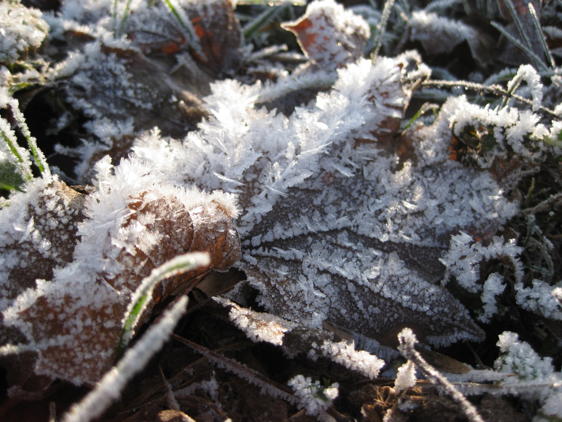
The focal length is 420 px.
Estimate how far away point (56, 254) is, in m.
0.081
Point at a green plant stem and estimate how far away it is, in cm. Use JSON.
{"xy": [149, 286], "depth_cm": 6.9}
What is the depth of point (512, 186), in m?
0.106
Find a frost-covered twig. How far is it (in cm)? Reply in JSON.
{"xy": [483, 89], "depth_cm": 11.5}
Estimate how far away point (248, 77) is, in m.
0.145
